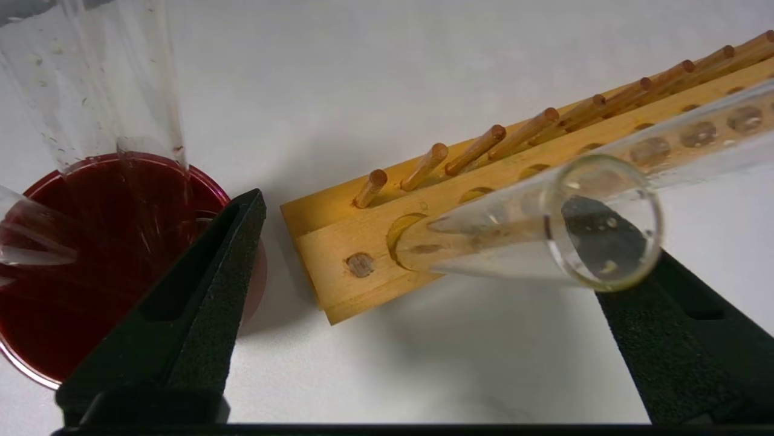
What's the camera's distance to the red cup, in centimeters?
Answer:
The red cup sits about 13.0 cm away.
